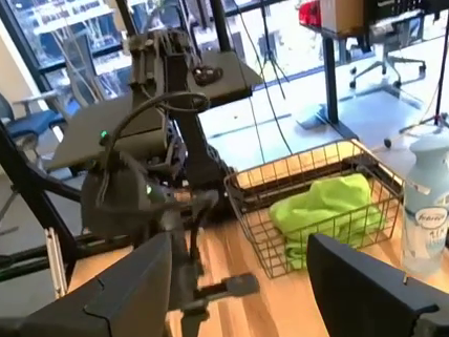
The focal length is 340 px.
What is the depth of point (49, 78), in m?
3.537
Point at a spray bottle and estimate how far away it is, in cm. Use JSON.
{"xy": [428, 185], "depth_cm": 44.7}
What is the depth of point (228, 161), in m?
2.749
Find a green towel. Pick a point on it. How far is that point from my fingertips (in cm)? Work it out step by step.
Where the fingertips would meet: at (245, 247), depth ≈ 10.9 cm
Green towel: at (337, 194), depth ≈ 61.8 cm
Ahead = object depth - fingertip depth = 61.8 - 10.9 = 50.9 cm
Right of the fingertips ≈ 21.6 cm
Down from the fingertips ≈ -0.8 cm
Distance = √(ahead² + right² + down²) = √(50.9² + 21.6² + (-0.8)²) = 55.3 cm
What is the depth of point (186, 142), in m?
0.674
